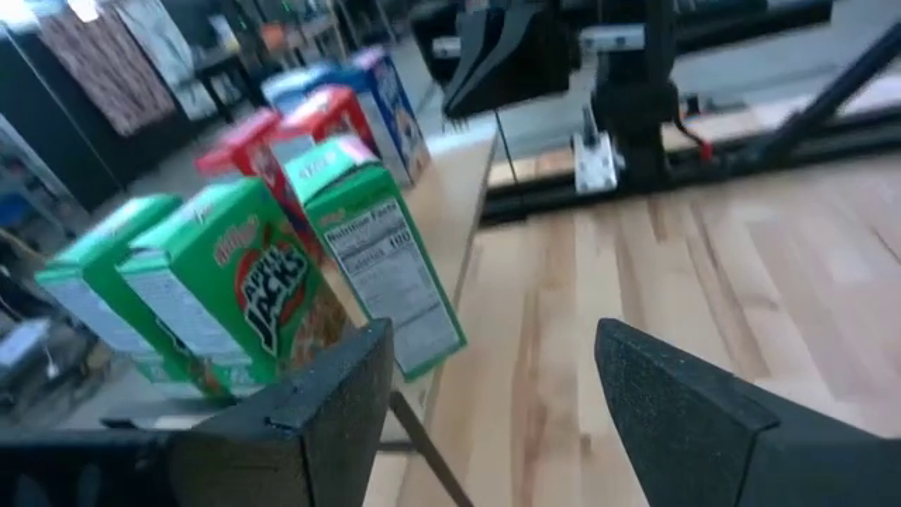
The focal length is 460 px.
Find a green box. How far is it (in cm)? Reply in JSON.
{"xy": [339, 180], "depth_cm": 19.7}
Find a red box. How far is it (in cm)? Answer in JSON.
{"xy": [330, 114], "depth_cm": 31.6}
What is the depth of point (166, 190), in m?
4.401
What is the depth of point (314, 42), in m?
4.627
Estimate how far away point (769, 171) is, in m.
0.523
